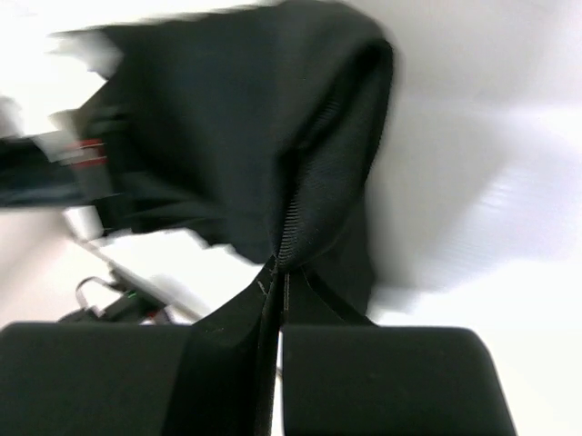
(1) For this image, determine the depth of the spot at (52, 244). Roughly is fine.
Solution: approx. 0.78 m
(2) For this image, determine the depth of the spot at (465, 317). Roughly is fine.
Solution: approx. 0.23 m
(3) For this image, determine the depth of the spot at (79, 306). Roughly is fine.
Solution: approx. 0.86 m
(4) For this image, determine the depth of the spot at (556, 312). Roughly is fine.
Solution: approx. 0.19 m
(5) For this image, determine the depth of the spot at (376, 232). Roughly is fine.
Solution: approx. 0.24 m
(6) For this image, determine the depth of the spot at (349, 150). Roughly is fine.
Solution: approx. 0.12 m
